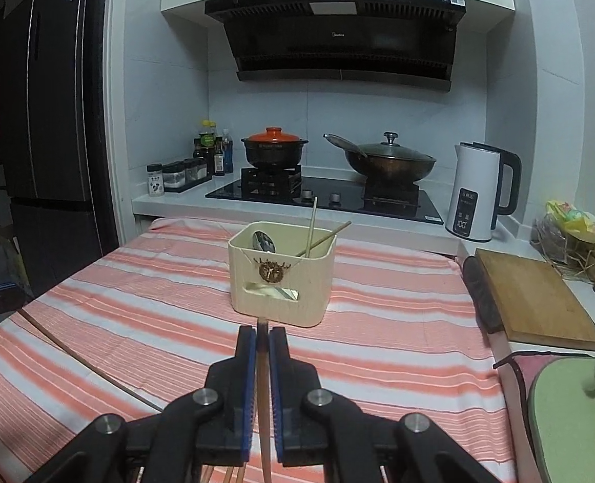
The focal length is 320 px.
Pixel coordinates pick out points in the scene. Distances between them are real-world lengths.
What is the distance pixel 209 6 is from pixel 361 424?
1.229m

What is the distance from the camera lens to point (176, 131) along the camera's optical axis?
3.810 ft

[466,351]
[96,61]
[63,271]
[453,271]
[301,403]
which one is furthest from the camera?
[63,271]

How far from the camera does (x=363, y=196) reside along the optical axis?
3.390 feet

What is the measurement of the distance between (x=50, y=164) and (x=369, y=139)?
4.422ft

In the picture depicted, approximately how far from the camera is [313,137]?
132.9cm

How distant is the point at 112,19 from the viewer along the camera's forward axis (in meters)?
0.683

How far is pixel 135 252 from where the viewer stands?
720mm

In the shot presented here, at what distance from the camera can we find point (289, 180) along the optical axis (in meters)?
1.110

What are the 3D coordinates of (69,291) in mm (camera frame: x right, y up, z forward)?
(-477, -104, 532)

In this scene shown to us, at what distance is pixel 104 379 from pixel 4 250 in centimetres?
204.1

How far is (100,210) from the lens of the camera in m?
0.943

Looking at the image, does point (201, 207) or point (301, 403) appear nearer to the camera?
point (301, 403)

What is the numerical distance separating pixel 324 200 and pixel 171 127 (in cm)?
68.0

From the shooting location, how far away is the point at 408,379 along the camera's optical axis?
0.389 metres

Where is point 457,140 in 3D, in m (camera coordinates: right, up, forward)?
(0.686, 0.426, 1.163)

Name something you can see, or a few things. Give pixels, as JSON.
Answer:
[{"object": "green mat", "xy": [593, 460]}]

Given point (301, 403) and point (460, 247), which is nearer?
point (301, 403)
